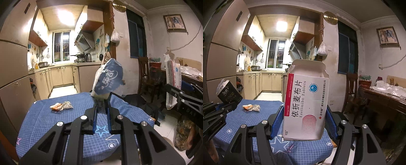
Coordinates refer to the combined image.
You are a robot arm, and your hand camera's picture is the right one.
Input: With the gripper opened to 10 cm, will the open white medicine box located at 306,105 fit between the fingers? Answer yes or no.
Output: yes
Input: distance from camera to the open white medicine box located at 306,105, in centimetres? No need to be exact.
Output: 11 cm
